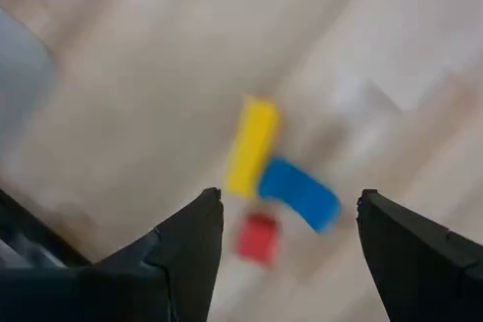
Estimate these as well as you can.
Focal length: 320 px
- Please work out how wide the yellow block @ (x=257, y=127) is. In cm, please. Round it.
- 3 centimetres
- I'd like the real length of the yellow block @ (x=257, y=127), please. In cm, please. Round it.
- 8 centimetres
